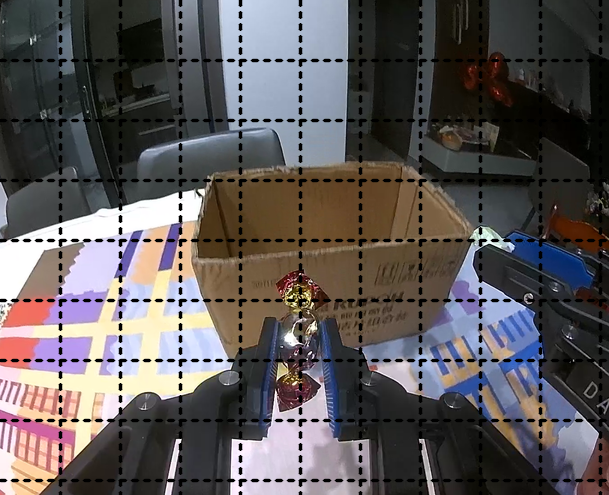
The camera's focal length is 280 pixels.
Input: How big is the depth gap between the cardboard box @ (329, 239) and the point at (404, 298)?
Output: 0.126 m
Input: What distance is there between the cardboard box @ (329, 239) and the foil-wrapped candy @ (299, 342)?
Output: 0.265 m
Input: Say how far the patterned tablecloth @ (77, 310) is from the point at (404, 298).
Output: 0.454 m
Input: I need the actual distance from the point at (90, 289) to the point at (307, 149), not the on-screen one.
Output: 1.222 m
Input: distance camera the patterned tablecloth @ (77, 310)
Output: 0.317 m
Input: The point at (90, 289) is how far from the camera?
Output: 0.352 m
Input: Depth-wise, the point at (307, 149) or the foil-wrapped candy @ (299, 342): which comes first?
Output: the foil-wrapped candy @ (299, 342)
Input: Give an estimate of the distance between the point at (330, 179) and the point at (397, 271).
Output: 0.146 m
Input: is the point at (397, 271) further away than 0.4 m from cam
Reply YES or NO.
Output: NO
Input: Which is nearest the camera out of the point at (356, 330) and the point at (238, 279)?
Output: the point at (238, 279)
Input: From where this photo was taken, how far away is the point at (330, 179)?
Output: 0.310 m
